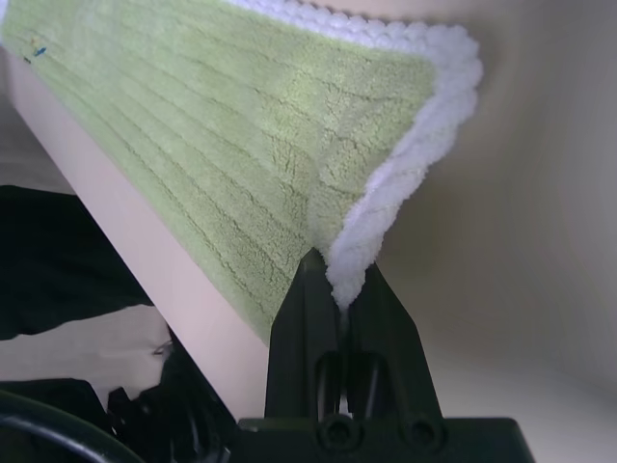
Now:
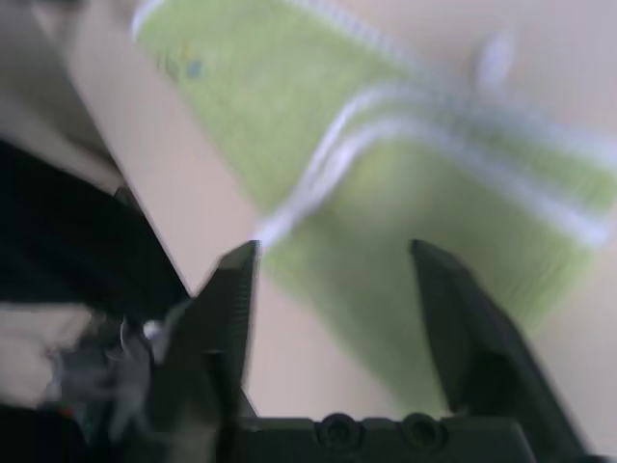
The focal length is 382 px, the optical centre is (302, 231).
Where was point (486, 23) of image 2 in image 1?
out of view
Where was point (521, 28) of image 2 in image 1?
out of view
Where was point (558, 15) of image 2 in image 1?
out of view
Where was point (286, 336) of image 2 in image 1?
[156, 239]
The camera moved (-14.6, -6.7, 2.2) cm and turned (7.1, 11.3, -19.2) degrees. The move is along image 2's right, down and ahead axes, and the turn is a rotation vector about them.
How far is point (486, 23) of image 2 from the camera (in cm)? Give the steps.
In image 1: out of view, so can't triangulate
Depth by eye: about 18.3 cm
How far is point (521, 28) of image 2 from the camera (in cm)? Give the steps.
In image 1: out of view, so can't triangulate
Depth by eye: about 17.4 cm
